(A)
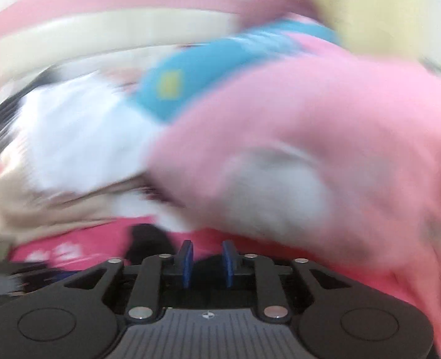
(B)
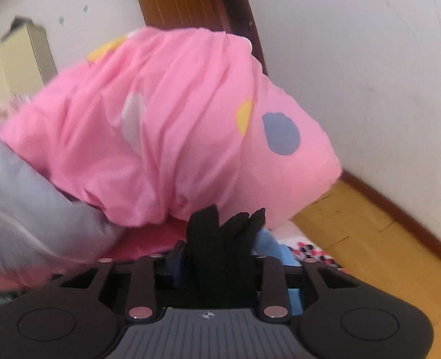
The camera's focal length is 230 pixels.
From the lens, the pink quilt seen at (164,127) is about 20.1 centimetres away.
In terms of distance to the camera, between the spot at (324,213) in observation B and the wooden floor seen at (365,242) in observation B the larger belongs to the spot at (324,213) in observation B.
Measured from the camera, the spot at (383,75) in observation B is 62.1 centimetres away.
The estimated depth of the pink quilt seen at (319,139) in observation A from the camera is 17.7 centimetres.
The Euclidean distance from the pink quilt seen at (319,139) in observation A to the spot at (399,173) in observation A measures 7.2 centimetres.
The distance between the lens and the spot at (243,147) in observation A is 21.6 centimetres.
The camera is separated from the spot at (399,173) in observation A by 13.8 centimetres.
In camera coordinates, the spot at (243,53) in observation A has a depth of 29.4 centimetres.
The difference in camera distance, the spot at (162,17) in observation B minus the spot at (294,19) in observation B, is 58.9 centimetres.
